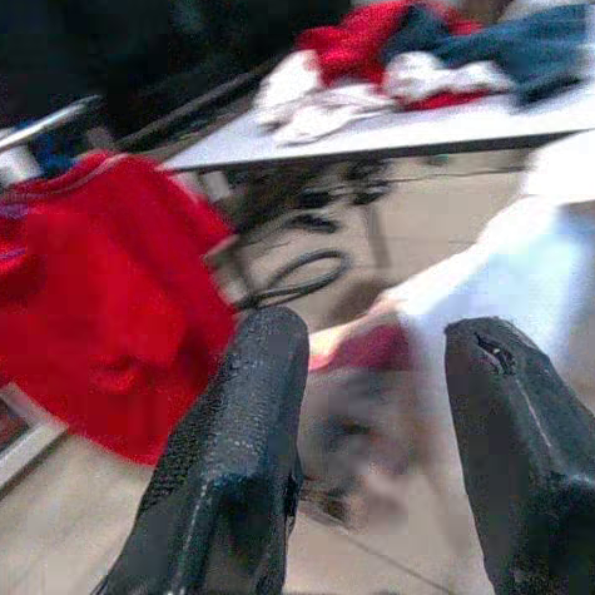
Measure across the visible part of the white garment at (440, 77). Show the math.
Real size ≈ 19.9 cm
Edges: (385, 77), (507, 77)
Size in the image = 507 − 385 = 122 px
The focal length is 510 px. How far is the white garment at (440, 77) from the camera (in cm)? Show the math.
Distance from the camera = focal length × real size / size in the image = 510 × 19.9 / 122 = 83.2 cm
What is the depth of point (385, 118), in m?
0.883
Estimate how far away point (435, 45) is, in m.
0.829
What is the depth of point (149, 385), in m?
1.028
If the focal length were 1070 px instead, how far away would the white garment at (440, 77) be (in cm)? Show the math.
Distance from the camera = focal length × real size / size in the image = 1070 × 19.9 / 122 = 174.5 cm
